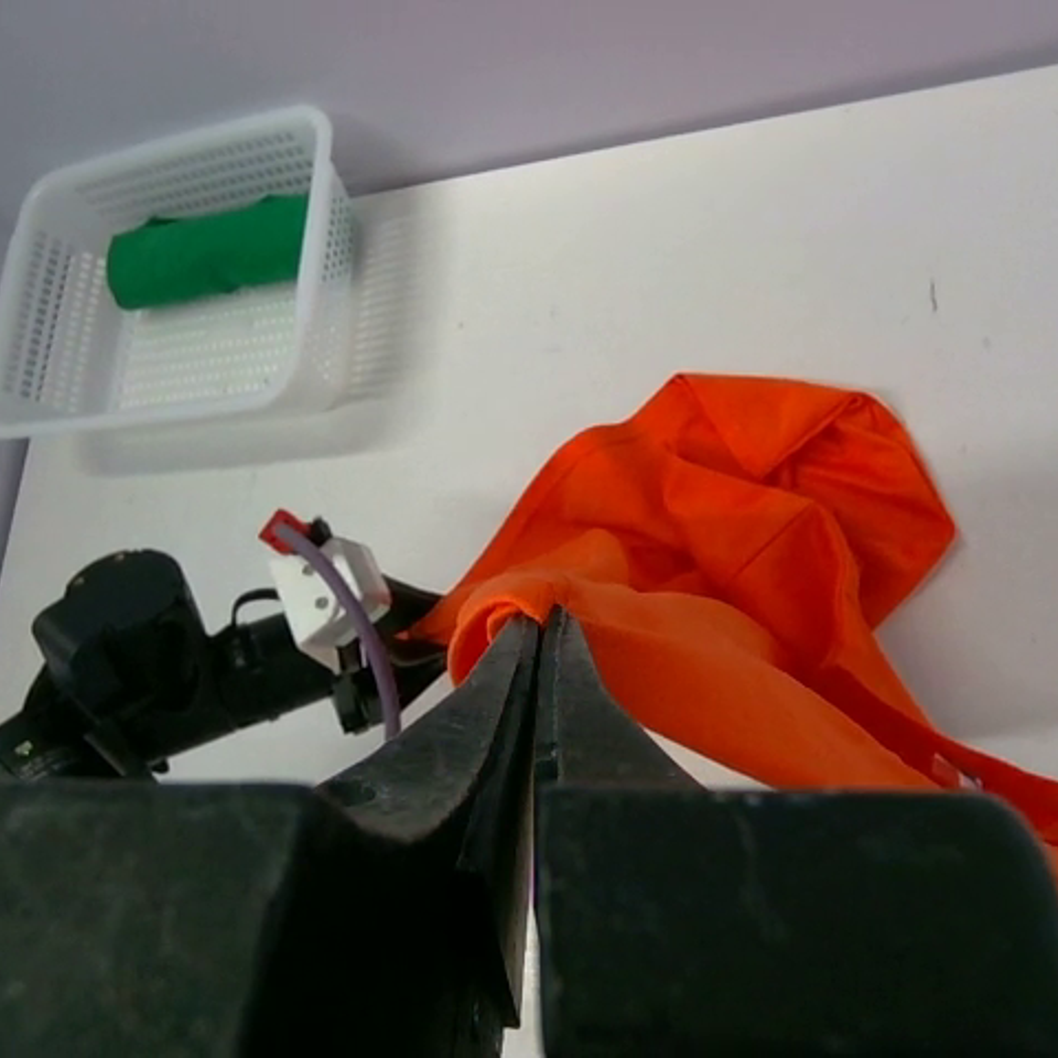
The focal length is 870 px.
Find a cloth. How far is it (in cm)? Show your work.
Position in the image: (168, 263)
Opposite edges: (202, 216), (217, 294)
Size in the image = √((217 − 202)² + (294 − 216)²) = 79 px
Actual size ≈ 6.8 cm
Distance = focal length × actual size ÷ size in the image = 870 × 6.8 ÷ 79 = 74.9 cm
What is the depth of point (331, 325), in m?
0.704
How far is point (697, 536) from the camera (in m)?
0.571
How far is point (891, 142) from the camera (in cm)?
62.6
